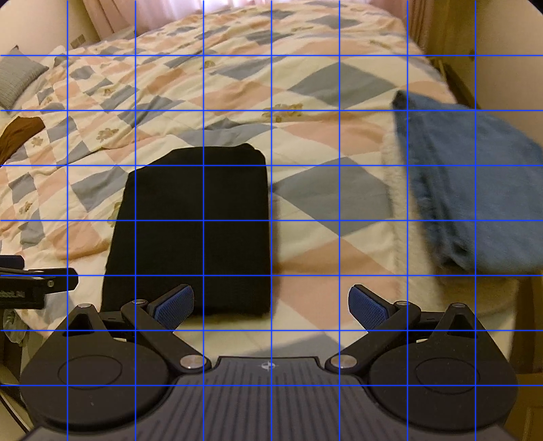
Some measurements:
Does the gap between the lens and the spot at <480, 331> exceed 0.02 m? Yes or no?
yes
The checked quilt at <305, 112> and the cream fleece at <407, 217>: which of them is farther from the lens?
the checked quilt
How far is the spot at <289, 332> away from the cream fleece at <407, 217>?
0.202 m
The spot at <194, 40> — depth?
0.756 m
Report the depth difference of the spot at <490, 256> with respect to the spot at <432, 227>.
-0.075 m
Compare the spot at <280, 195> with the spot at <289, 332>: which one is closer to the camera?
the spot at <289, 332>
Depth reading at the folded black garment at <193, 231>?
0.318 m
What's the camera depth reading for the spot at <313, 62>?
0.477 m
